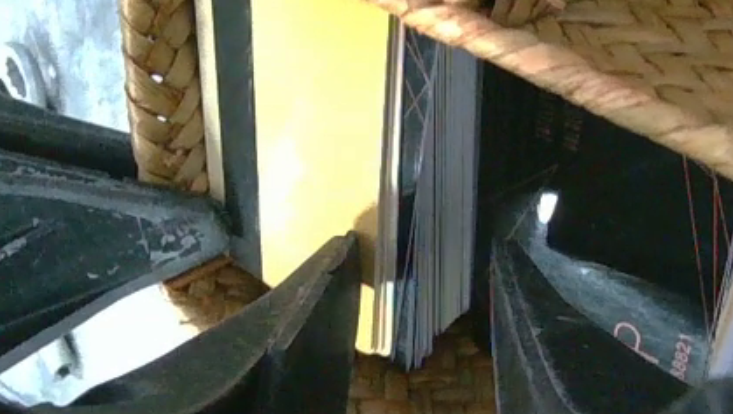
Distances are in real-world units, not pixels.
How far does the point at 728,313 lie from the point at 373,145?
2.75 inches

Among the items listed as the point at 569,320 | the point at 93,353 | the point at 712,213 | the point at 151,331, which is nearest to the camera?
the point at 569,320

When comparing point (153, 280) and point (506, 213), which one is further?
point (153, 280)

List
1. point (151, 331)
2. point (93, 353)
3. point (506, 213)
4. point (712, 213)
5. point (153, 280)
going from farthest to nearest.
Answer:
point (93, 353)
point (151, 331)
point (153, 280)
point (506, 213)
point (712, 213)

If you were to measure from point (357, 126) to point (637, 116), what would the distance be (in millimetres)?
62

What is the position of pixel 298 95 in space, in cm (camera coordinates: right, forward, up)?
(-1.2, 14.1, 2.1)

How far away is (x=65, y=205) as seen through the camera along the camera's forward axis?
0.529 feet

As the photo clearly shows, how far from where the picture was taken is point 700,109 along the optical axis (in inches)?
3.20

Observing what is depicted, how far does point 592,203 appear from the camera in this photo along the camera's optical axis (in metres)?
0.138

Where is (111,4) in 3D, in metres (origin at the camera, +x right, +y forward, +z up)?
(-0.093, 0.288, 0.075)

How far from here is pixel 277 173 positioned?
0.153 metres

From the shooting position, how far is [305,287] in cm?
11.5

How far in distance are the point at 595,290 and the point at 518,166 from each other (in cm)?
2.8

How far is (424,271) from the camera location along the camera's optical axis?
14.4 cm

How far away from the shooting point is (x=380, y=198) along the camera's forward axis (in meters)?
0.139

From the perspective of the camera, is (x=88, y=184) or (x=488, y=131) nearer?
(x=488, y=131)

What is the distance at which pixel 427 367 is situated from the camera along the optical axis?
165 millimetres

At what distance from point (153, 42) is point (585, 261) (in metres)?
0.094

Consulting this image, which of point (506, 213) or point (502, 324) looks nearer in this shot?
point (502, 324)

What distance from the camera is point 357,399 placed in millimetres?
158

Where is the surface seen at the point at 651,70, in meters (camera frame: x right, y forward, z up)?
(0.035, 0.089, 0.017)

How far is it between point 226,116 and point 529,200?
6.3 cm

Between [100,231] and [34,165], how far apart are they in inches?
0.76
